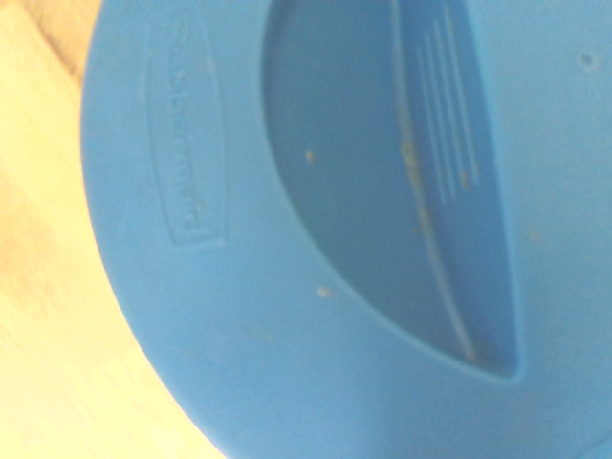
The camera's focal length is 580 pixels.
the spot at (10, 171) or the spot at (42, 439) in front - the spot at (10, 171)
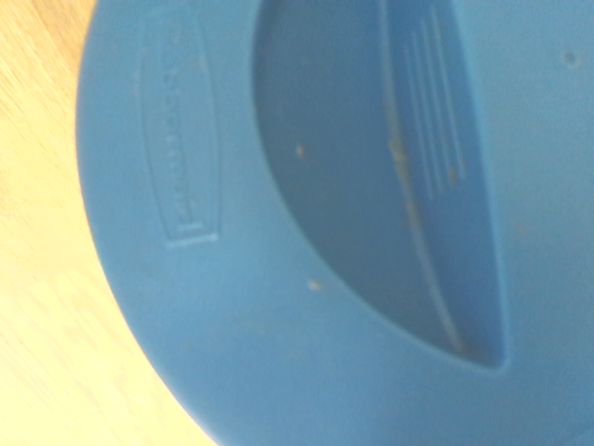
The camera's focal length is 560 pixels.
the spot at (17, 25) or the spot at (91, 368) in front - the spot at (17, 25)
